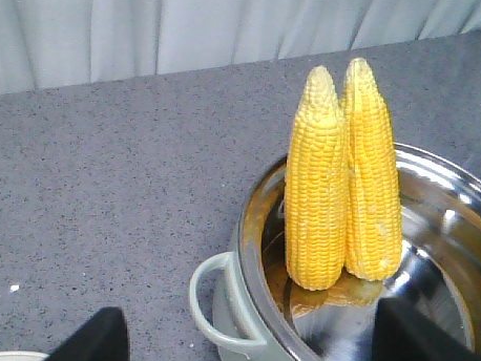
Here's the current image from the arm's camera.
Prompt: How far are the gripper fingertips from the pot in inches? A rough figure will do.
Response: About 14 inches

